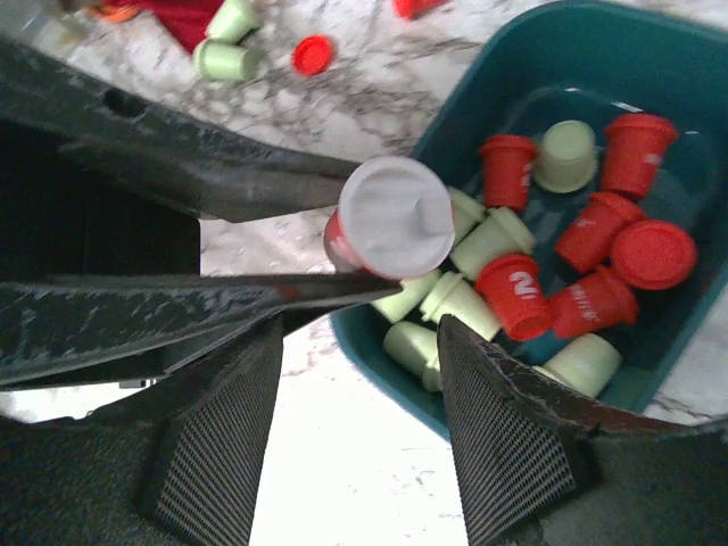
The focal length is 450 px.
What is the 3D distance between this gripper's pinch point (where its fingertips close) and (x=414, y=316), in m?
0.14

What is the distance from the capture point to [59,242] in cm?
11.6

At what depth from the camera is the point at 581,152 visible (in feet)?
0.81

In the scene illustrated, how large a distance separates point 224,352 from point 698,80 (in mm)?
285

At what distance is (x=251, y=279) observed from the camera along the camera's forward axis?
0.12 meters

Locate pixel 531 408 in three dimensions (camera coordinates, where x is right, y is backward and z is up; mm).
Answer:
(28, -74, -22)

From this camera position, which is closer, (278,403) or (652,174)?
(652,174)

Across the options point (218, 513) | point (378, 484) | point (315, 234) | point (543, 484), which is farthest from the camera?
point (315, 234)

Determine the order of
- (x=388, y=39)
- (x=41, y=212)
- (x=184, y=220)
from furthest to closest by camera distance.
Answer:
(x=388, y=39), (x=184, y=220), (x=41, y=212)

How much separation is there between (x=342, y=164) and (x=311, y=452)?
0.23m

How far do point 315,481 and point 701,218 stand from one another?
0.941ft

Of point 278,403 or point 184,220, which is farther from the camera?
point 278,403

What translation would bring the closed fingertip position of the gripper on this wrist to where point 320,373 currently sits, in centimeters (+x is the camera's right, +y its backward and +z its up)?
(-2.7, -16.5, -5.1)

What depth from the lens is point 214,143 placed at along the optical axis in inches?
4.63

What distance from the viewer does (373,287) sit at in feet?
0.43

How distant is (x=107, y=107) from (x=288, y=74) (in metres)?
0.31

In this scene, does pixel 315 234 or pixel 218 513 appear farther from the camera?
pixel 315 234

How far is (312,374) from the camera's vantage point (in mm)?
315

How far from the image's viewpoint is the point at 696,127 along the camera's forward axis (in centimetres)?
26.4

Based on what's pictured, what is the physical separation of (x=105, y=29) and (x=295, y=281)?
1.747ft

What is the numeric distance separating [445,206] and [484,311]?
0.15 m

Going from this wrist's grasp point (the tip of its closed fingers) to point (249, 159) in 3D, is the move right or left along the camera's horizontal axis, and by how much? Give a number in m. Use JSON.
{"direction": "left", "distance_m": 0.026}

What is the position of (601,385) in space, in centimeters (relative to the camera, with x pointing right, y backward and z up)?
(12.4, -23.5, -5.8)

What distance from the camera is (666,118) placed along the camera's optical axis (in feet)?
0.90

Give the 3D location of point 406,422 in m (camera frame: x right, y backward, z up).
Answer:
(0.026, -0.287, -0.095)

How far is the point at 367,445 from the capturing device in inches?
11.48

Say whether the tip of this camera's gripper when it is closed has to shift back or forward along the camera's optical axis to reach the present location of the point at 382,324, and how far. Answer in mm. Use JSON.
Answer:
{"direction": "forward", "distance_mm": 141}
